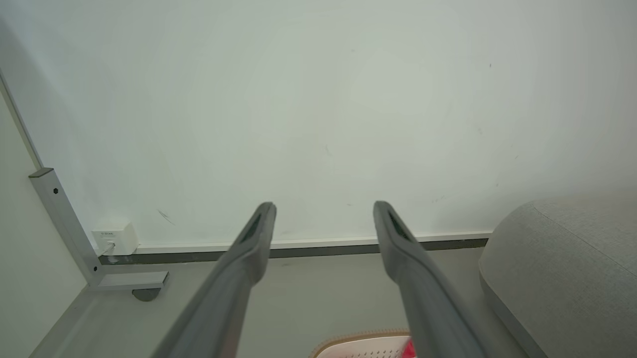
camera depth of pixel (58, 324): 0.496 m
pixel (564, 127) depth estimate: 0.695 m
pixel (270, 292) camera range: 0.700 m
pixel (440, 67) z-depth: 0.588 m
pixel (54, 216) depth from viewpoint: 0.494 m
